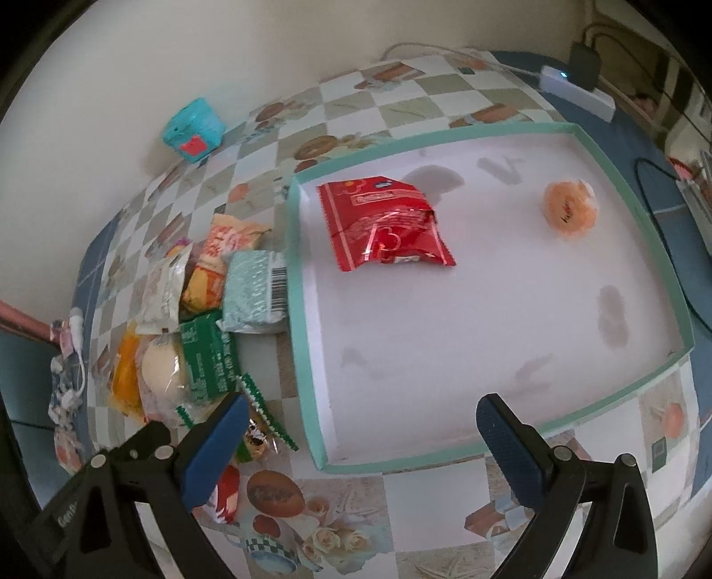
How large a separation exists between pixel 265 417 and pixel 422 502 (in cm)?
11.9

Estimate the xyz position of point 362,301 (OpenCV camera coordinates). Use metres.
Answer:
(0.001, -0.009, 0.192)

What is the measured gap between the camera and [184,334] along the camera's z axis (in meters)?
0.189

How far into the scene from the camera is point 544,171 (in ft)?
0.597

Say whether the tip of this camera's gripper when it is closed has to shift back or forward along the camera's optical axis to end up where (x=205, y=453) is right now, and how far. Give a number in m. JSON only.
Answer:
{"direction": "back", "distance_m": 0.063}

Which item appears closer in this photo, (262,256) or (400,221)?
(400,221)

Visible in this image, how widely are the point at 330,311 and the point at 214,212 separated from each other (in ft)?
0.706

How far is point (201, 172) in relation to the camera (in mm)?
332

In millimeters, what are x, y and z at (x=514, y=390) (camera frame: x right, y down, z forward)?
(96, 48, 148)

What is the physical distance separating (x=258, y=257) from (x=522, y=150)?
258mm

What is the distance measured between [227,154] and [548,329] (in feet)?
1.463

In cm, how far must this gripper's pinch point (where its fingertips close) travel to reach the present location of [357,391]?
4.8

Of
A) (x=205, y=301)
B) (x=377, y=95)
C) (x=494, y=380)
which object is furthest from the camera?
(x=377, y=95)

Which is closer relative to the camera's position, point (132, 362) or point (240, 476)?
point (240, 476)

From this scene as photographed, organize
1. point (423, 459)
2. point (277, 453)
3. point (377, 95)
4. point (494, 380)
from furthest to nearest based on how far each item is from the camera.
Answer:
point (377, 95) → point (277, 453) → point (494, 380) → point (423, 459)

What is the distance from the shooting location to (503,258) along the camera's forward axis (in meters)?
0.173

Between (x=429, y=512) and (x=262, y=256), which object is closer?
(x=429, y=512)

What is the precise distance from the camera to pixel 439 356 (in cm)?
16.7

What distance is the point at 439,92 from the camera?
247 millimetres

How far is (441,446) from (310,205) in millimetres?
219

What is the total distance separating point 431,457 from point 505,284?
12.1 cm

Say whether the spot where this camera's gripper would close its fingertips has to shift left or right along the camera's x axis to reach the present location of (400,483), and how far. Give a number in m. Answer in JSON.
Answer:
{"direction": "right", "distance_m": 0.024}

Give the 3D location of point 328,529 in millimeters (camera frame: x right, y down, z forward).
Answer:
(-23, 154, 150)

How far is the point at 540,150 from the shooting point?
0.189 m

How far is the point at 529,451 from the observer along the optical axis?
0.205 feet

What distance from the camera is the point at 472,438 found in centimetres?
14.7

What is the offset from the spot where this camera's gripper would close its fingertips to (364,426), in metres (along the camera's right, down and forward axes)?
(0.001, 0.036, 0.038)
